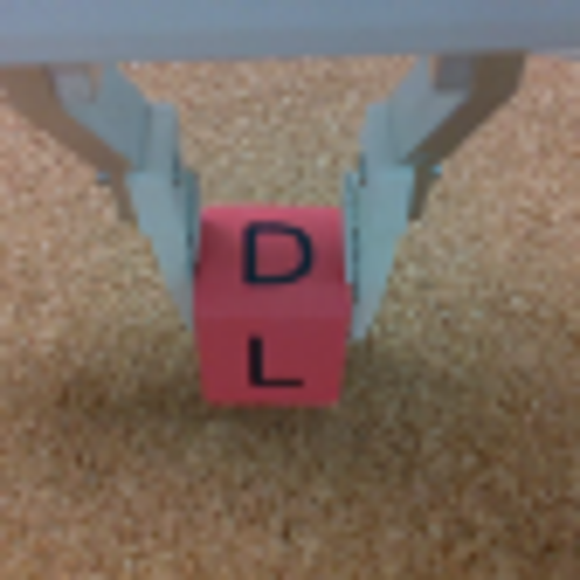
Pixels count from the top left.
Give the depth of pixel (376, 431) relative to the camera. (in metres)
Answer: Somewhere near 0.189 metres.
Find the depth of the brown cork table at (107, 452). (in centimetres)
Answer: That's 18.3 centimetres.
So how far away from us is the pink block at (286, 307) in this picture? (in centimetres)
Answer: 15.7 centimetres, roughly.
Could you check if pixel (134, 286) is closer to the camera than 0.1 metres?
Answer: no
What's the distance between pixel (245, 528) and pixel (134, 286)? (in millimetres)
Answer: Straight line: 84 millimetres.
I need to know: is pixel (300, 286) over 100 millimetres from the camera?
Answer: yes
